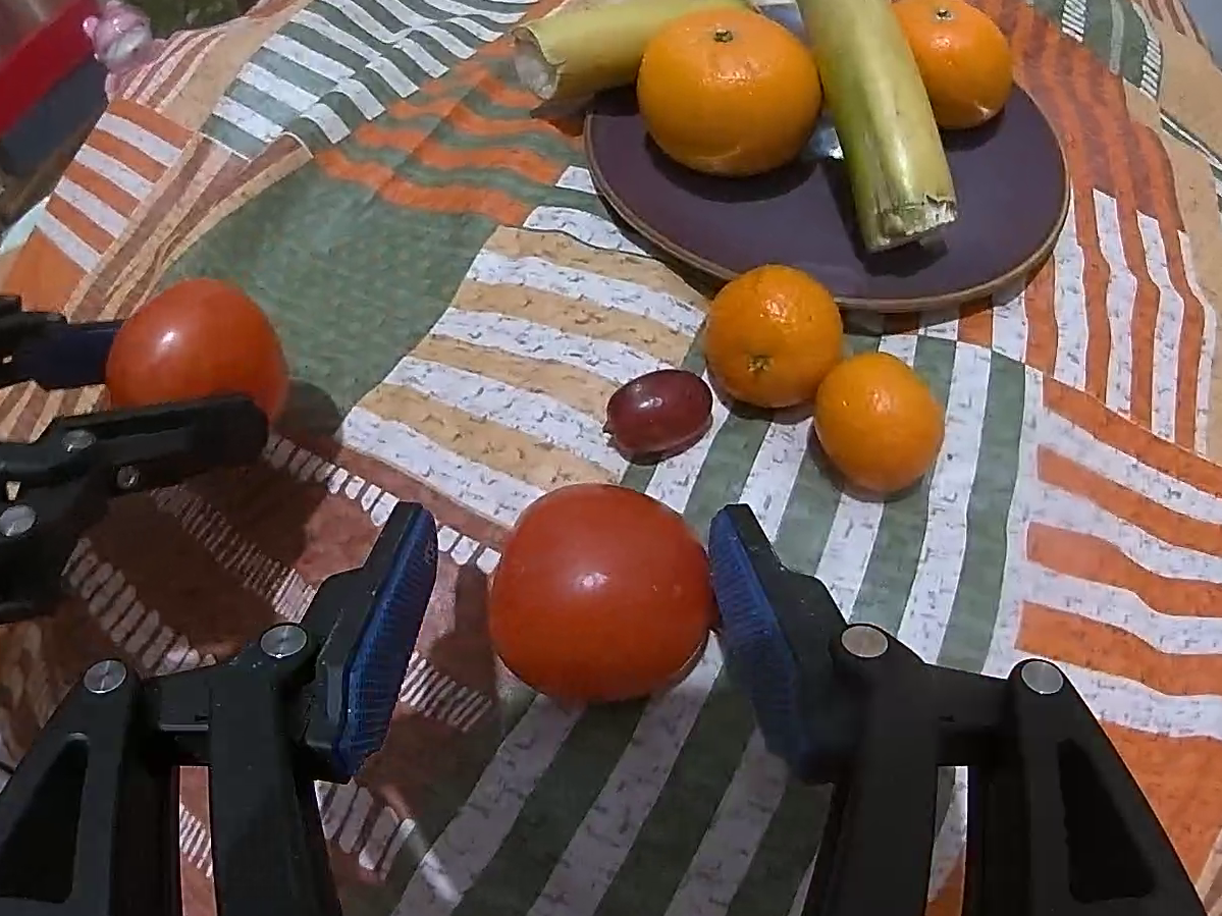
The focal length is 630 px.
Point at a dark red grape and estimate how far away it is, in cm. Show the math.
Position in the image: (658, 412)
Endpoints: (609, 436), (713, 392)
Size in pixels = √((713 - 609)² + (436 - 392)²) = 113 px
Actual size ≈ 2.8 cm
Depth = focal length · actual size / size in pixels = 630 · 2.8 / 113 = 15.6 cm
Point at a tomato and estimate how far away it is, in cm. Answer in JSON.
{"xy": [200, 351], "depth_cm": 12.7}
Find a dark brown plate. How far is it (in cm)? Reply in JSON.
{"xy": [974, 284], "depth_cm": 16.0}
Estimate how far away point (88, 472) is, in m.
0.093
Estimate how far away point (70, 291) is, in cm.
25.8
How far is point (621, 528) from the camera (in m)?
0.113
